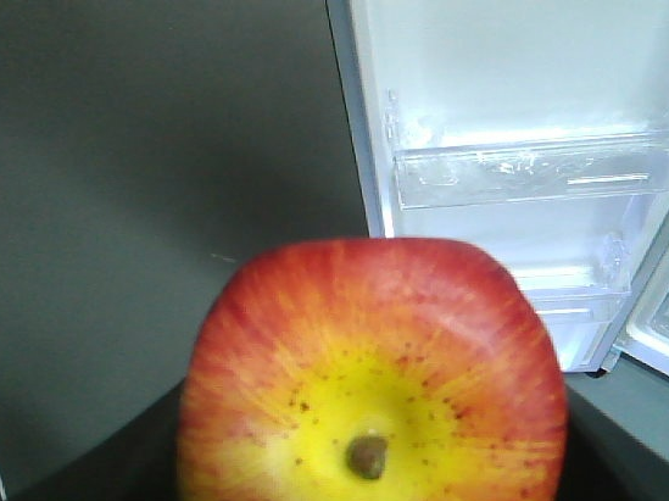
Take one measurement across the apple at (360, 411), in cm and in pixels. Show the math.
Actual size ≈ 6.7 cm
Edge pixels: (180, 411), (567, 411)
Size in the image = 567 - 180 = 387 px
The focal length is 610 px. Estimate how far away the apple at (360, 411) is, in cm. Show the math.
Depth = focal length · actual size / size in the image = 610 · 6.7 / 387 = 10.6 cm
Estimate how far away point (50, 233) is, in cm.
153.2
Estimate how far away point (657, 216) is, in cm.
72.2
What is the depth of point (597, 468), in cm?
9.3
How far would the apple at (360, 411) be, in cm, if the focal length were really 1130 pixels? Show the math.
Depth = focal length · actual size / size in the image = 1130 · 6.7 / 387 = 19.6 cm
